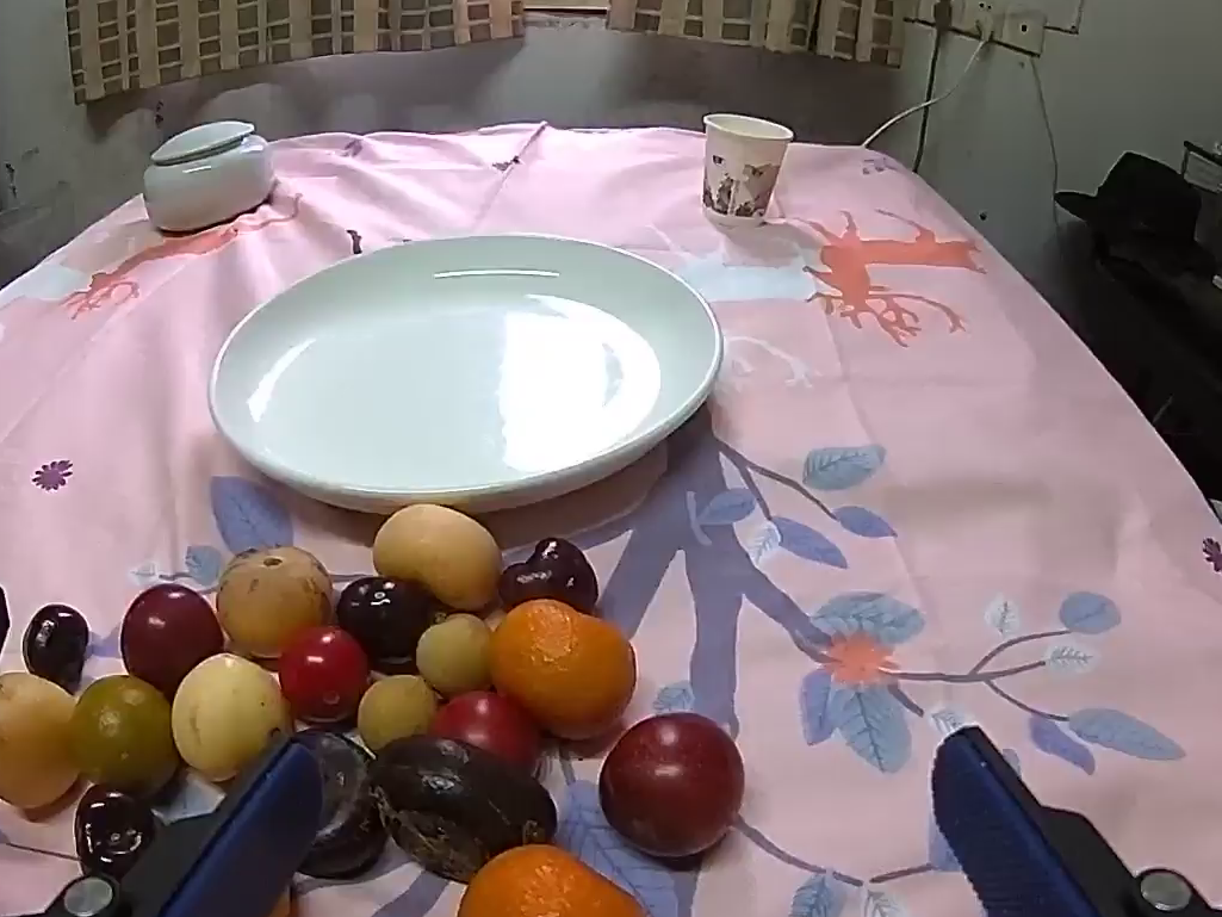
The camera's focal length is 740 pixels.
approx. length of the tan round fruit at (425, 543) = 4 centimetres
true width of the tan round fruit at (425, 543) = 3 centimetres
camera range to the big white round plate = 37 centimetres
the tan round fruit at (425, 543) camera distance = 24 centimetres
